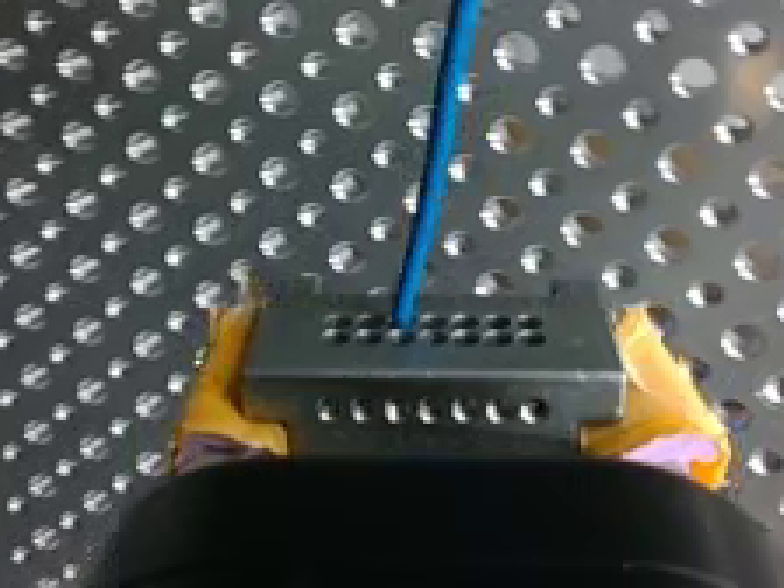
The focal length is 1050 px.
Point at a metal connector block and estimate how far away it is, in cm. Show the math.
Location: (477, 386)
Opposite edges: (246, 369), (621, 369)
Size in pixels = 621 − 246 = 375 px
Real size ≈ 4.3 cm
Distance from the camera = focal length × real size / size in pixels = 1050 × 4.3 / 375 = 12.0 cm
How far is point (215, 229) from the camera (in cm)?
28.7
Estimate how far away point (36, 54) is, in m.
0.285
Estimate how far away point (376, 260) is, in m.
0.273
